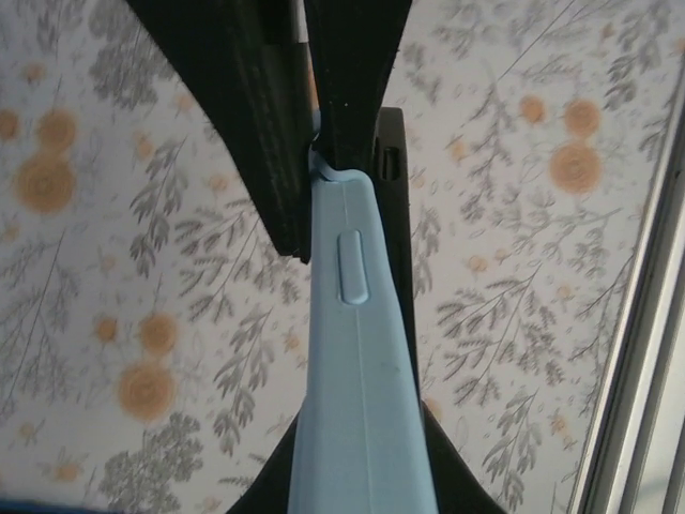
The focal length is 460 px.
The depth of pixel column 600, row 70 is 36cm.
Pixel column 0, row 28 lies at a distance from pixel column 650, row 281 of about 53cm.
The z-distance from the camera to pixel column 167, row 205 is 35cm.
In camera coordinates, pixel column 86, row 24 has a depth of 36cm.
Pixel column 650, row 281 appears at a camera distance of 34cm.
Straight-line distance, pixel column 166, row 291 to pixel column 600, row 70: 37cm.
